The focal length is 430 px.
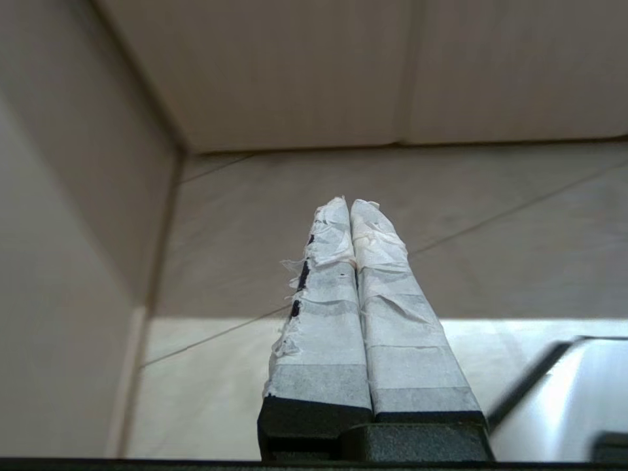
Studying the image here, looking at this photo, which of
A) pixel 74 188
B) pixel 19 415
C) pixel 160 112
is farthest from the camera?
pixel 160 112

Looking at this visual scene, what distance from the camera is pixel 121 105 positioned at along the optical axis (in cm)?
69.9

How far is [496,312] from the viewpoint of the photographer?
72.4cm

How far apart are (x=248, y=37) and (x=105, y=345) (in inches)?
19.99

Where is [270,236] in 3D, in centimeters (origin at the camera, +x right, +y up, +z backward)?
(-8.5, -0.2, -82.1)

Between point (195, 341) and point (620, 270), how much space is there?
751 mm

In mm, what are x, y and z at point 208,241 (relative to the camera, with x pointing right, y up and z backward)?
(-207, -11, -829)

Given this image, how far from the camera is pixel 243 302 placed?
0.770 meters

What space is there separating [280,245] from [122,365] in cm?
34.0

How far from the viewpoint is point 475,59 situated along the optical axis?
0.637 metres

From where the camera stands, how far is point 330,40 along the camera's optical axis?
0.611 metres

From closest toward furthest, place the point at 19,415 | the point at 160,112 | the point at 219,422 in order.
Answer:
the point at 19,415, the point at 219,422, the point at 160,112

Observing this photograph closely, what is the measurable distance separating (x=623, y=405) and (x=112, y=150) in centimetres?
74.5

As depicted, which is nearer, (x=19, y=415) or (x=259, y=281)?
(x=19, y=415)

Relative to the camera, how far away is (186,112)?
75.2 cm

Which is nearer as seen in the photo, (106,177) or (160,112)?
(106,177)

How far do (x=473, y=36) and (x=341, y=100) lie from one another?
222 mm

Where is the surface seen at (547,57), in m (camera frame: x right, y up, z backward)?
(0.346, 0.263, -0.629)

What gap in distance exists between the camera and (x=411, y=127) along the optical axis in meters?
0.781

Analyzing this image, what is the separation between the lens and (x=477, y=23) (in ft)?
1.906

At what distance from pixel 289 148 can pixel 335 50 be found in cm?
30.2

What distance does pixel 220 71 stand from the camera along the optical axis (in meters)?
0.664
